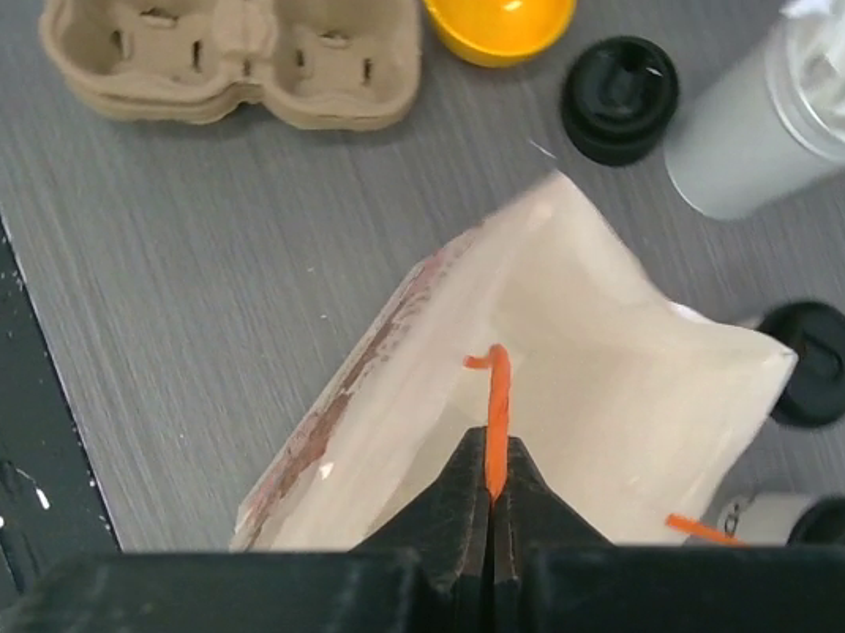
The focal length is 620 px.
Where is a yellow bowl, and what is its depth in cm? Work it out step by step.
Position in the image: (491, 30)
Edges: (436, 31), (564, 31)
Size in the image = 564 − 436 = 128 px
Actual size ≈ 9.0 cm
Depth = focal length × actual size / size in the image = 620 × 9.0 / 128 = 43.6 cm
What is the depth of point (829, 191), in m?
0.555
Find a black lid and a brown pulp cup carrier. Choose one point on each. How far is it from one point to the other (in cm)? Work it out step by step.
Black lid: at (621, 86), depth ≈ 46.1 cm
Brown pulp cup carrier: at (330, 62), depth ≈ 43.0 cm
Offset across the image ≈ 20.9 cm
Depth offset = 46.1 − 43.0 = 3.1 cm
Total distance = √(offset across the image² + depth offset²) = √(20.9² + 3.1²) = 21.1 cm
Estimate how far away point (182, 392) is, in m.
0.419
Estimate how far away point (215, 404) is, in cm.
42.4
